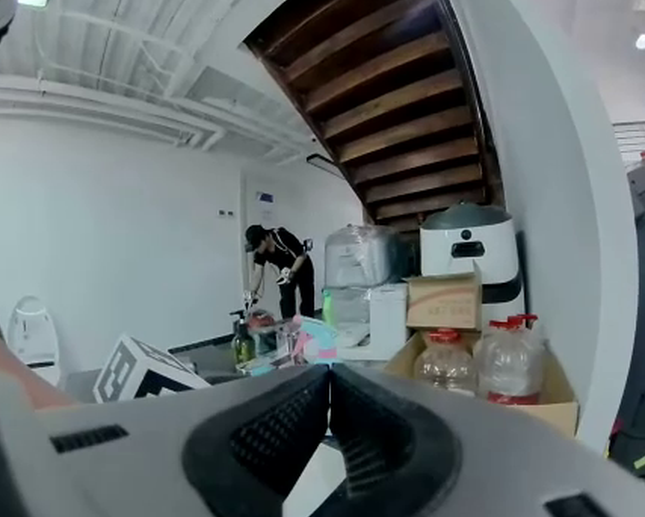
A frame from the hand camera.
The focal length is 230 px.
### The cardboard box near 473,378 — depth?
0.69 metres

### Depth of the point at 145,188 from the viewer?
1.93 metres

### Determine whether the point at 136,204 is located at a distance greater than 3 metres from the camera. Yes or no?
no

